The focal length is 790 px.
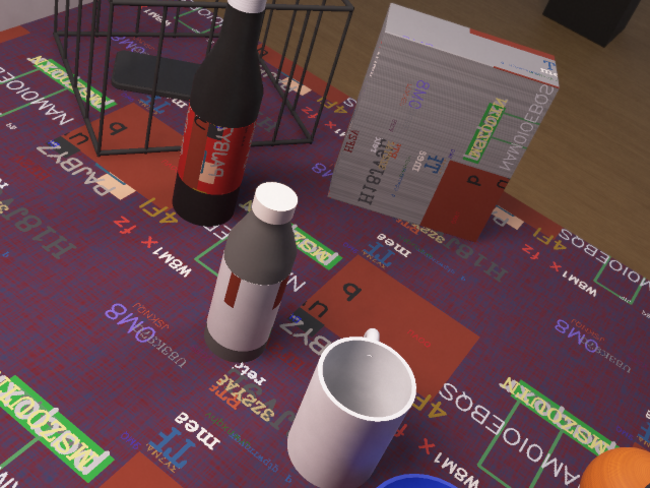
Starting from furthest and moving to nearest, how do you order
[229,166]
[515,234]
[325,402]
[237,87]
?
[515,234], [229,166], [237,87], [325,402]

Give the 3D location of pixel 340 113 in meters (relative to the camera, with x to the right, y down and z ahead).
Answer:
(0.019, -0.155, 0.939)

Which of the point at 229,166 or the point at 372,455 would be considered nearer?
the point at 372,455

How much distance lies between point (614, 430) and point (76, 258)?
1.602 ft

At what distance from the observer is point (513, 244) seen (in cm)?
84.4

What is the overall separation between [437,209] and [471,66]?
16.4cm

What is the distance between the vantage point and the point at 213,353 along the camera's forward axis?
637 mm

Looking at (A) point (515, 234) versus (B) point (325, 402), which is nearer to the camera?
(B) point (325, 402)

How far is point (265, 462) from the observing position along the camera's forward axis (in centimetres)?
57.9

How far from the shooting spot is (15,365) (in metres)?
0.582

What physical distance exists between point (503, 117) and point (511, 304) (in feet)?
0.599

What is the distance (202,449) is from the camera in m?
0.573

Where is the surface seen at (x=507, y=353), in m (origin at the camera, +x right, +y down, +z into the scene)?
(0.167, 0.100, 0.725)

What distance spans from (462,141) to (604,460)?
12.33 inches

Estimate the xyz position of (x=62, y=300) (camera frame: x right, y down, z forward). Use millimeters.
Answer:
(-211, 45, 635)

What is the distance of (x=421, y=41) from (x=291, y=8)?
0.428ft

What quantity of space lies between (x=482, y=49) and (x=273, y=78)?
1.007ft

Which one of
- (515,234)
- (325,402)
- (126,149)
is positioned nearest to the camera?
(325,402)

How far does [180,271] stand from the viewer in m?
0.691

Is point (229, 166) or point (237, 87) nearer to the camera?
point (237, 87)

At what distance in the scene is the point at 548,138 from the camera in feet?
8.649

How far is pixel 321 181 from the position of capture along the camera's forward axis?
32.88 inches

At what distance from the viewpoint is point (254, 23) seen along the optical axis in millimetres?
619
